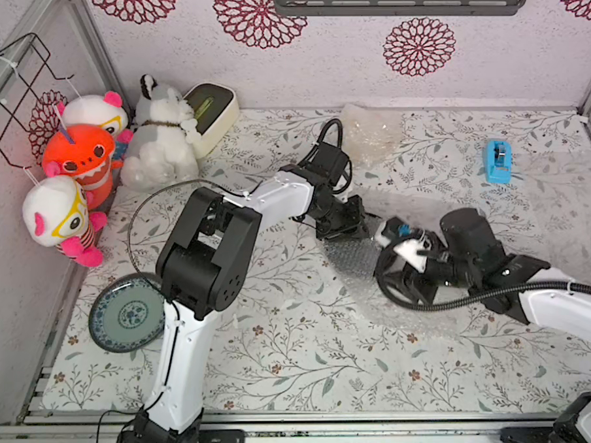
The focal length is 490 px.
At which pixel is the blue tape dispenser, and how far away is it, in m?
(499, 155), 1.104 m
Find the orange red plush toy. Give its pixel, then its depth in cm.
(82, 153), 90.7 cm
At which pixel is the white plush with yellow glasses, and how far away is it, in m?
(57, 213), 0.819 m
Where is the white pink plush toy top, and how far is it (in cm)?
(107, 110), 96.0 cm
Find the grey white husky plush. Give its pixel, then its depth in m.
(162, 153), 1.003 m
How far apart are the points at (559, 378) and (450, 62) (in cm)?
71.1
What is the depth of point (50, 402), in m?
0.808
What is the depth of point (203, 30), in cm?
109.8
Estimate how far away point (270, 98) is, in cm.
126.6
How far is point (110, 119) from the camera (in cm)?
96.8
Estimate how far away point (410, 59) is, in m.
1.184
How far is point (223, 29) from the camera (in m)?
1.100
